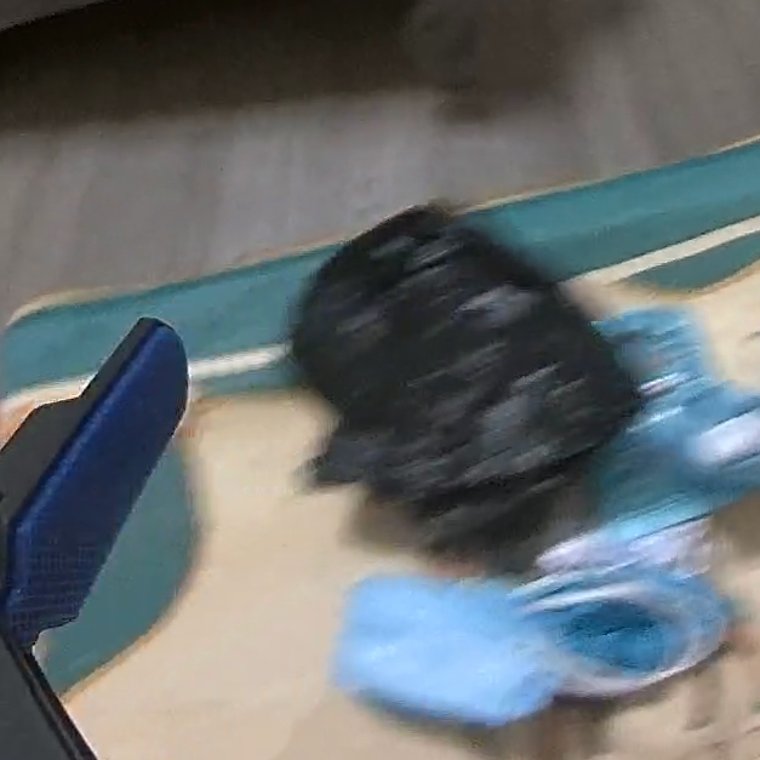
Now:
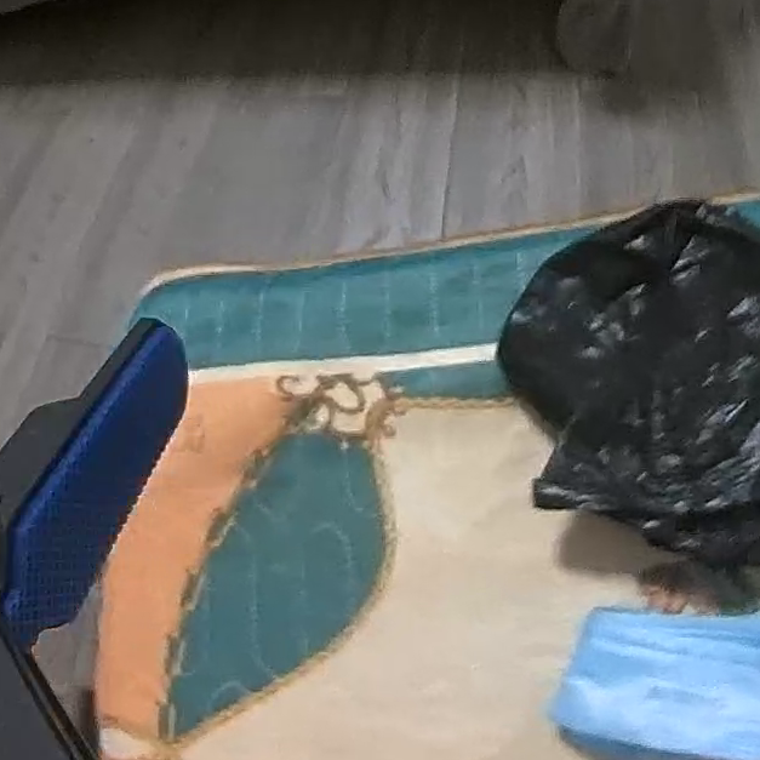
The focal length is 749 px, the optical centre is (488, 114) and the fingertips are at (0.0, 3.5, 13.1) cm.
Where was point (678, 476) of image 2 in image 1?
[431, 455]
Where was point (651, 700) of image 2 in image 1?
[436, 665]
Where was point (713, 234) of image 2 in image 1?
[453, 236]
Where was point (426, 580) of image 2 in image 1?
[240, 558]
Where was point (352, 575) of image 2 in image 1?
[176, 557]
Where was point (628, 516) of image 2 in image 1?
[398, 493]
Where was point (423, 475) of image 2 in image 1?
[235, 465]
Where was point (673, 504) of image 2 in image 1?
[426, 481]
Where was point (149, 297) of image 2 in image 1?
[8, 331]
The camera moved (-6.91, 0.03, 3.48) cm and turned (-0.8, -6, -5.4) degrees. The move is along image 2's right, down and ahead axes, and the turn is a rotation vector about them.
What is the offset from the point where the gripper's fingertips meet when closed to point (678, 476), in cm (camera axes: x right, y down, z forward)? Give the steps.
In image 1: (431, 455)
Lens distortion: too large to triangulate
Estimated depth ≈ 22.3 cm
Right of the camera ≈ 6.3 cm
Down from the camera ≈ 12.1 cm
Offset = (right, down, depth) - fingertips = (6.3, 12.1, 22.3) - (0.0, 3.5, 13.1) = (6.3, 8.6, 9.2) cm
Between the fingers? no
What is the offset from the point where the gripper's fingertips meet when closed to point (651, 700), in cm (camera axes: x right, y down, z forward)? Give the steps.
In image 1: (436, 665)
Lens distortion: too large to triangulate
Estimated depth ≈ 17.1 cm
Right of the camera ≈ 4.9 cm
Down from the camera ≈ 17.8 cm
Offset = (right, down, depth) - fingertips = (4.9, 17.8, 17.1) - (0.0, 3.5, 13.1) = (4.9, 14.3, 4.0) cm
Between the fingers? no
